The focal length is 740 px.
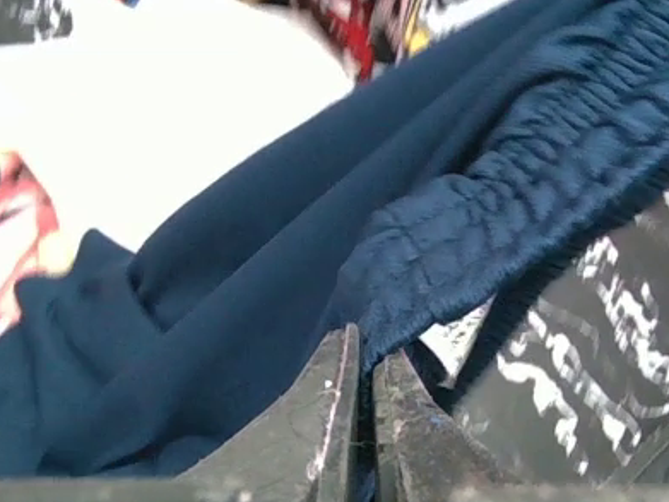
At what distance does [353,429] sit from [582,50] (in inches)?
4.20

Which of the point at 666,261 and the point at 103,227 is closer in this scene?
the point at 103,227

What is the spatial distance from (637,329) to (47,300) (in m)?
0.468

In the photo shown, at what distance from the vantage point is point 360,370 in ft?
0.405

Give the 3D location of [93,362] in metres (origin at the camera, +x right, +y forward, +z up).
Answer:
(-0.136, 0.425, -0.063)

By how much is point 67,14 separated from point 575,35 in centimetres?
63.1

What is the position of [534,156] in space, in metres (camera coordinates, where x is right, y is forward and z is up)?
(0.044, 0.159, 0.020)

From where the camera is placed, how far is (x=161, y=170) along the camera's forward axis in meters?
0.539

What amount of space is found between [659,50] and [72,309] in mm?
376

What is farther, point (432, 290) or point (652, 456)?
point (652, 456)

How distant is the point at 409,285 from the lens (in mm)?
145

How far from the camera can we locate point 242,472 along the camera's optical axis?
0.257 ft

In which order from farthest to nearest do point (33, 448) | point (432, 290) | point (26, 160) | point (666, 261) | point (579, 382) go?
point (666, 261), point (579, 382), point (26, 160), point (33, 448), point (432, 290)

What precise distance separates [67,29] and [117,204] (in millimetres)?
252

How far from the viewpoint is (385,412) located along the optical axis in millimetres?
100

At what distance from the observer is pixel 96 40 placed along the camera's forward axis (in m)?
0.575

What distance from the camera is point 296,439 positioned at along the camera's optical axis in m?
0.089

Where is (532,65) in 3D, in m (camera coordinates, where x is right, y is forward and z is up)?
(0.046, 0.167, 0.042)

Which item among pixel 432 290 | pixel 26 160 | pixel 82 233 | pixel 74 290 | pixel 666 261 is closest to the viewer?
pixel 432 290

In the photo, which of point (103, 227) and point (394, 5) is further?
point (394, 5)

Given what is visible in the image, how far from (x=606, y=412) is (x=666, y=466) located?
61 mm

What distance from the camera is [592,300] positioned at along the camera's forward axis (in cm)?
63.1

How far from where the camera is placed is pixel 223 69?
0.544 m
